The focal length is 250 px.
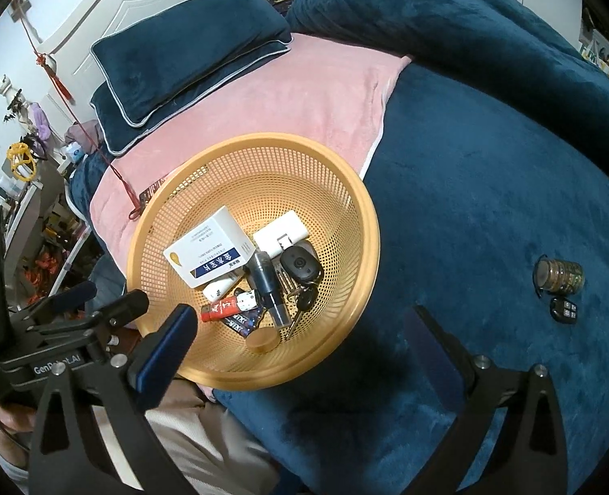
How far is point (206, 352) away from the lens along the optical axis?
256mm

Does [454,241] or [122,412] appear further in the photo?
[454,241]

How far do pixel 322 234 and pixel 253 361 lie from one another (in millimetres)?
175

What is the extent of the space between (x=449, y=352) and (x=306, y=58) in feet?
2.523

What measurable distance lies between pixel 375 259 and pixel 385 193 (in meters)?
0.172

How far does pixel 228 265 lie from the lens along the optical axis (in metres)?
0.268

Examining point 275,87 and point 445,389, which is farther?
point 275,87

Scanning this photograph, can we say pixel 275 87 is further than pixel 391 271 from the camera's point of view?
Yes

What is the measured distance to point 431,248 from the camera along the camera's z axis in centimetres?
28.2

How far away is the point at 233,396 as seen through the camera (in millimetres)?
262

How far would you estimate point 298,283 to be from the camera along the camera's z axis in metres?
0.294

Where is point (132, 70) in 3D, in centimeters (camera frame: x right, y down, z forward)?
(-47.1, -48.9, 42.8)

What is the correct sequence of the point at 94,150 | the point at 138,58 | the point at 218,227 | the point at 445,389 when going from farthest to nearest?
the point at 94,150, the point at 138,58, the point at 218,227, the point at 445,389

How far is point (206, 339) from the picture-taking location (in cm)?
27.2

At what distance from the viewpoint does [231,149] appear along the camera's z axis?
0.284 m

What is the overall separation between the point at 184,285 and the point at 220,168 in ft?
0.537

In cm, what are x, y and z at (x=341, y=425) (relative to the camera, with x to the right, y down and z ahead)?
(4.1, 19.2, 21.7)

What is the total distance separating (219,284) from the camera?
29.6 cm

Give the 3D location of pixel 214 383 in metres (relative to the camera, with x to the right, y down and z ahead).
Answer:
(-0.074, 0.114, 0.176)

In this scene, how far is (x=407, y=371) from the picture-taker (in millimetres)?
229

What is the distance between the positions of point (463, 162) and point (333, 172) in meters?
0.251

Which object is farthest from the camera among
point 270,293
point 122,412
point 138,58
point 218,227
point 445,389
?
point 138,58

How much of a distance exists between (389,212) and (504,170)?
238mm
